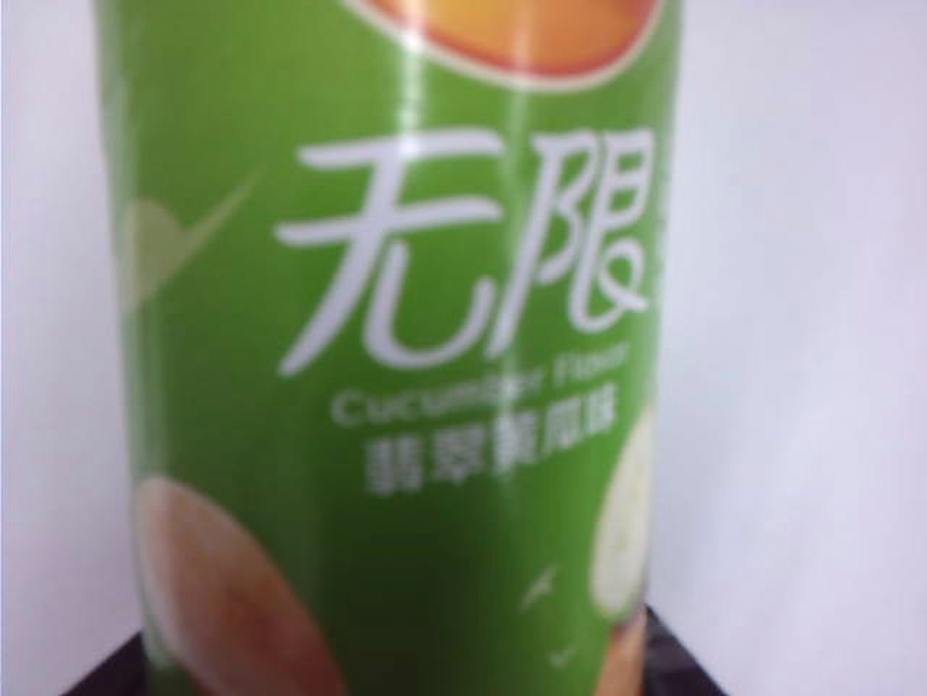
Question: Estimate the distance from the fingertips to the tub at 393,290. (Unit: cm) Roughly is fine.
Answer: 6 centimeters

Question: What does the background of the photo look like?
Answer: The background is a plain, pale whitish area with no clear detail.

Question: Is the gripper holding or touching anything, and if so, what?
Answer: Unclear; no gripper contact is plainly visible

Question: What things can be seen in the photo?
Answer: A green snack canister, dark shapes at the bottom edge

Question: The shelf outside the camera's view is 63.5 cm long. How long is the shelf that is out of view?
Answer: The shelf is 63.5 cm long.

